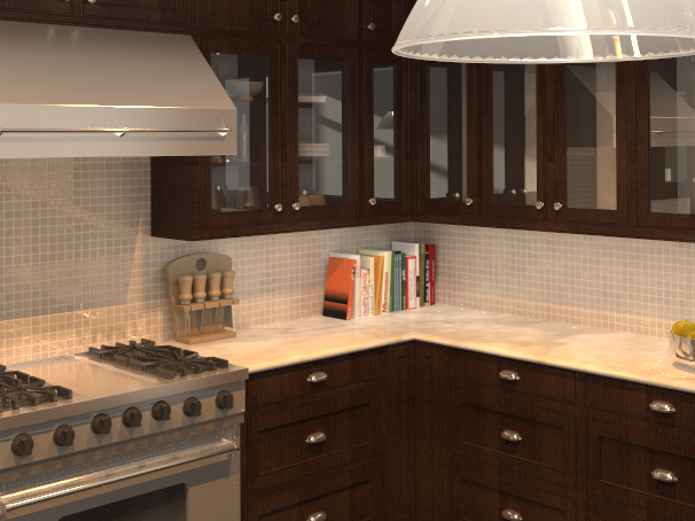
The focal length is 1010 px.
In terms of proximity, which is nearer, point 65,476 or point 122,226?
point 65,476

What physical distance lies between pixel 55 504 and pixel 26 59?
1.40 m

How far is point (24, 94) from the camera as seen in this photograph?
10.4 ft

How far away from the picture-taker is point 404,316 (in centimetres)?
472

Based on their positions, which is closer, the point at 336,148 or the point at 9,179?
the point at 9,179

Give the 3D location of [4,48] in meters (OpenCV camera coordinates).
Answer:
(-1.10, -0.68, 3.26)

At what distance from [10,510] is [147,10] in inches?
68.9

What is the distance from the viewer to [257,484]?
12.7ft

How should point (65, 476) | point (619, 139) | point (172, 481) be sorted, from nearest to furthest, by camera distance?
point (65, 476)
point (172, 481)
point (619, 139)

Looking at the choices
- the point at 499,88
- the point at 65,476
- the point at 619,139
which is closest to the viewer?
the point at 65,476

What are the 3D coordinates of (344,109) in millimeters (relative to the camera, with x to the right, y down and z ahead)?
(-14, -658, 4392)

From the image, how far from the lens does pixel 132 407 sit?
134 inches

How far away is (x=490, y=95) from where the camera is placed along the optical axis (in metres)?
4.30

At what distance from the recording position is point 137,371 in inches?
146

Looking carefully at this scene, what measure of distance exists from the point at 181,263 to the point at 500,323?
1.41 m

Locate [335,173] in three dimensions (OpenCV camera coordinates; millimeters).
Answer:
(-52, -375, 4390)

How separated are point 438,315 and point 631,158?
1306 millimetres

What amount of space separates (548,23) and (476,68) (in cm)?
363

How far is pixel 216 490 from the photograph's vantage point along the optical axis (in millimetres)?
3714

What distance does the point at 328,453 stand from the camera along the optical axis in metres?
4.08

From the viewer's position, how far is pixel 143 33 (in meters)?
3.69

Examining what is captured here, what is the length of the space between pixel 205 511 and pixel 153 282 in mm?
963

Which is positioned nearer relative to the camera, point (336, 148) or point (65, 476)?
point (65, 476)
